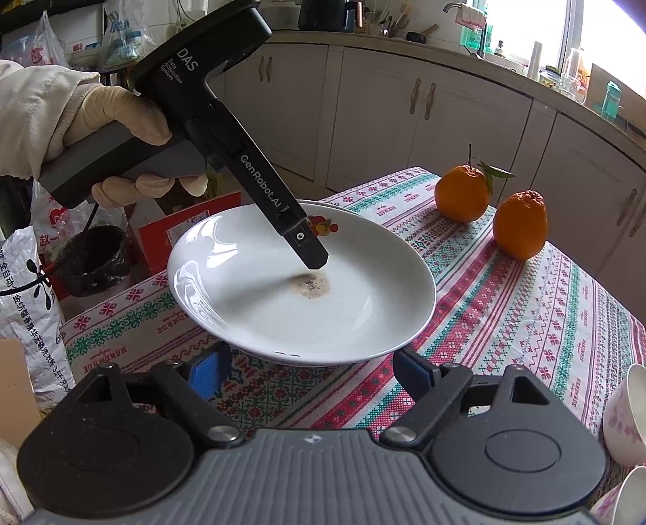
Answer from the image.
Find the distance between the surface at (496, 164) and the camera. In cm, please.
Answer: roughly 82.9 cm
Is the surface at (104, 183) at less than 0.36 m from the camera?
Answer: yes
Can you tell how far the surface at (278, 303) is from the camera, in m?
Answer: roughly 0.177 m
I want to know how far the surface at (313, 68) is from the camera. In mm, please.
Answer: roughly 1100 mm
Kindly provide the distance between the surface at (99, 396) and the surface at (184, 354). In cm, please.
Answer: roughly 14.0 cm
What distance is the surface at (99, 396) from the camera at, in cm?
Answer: roughly 6.9 cm
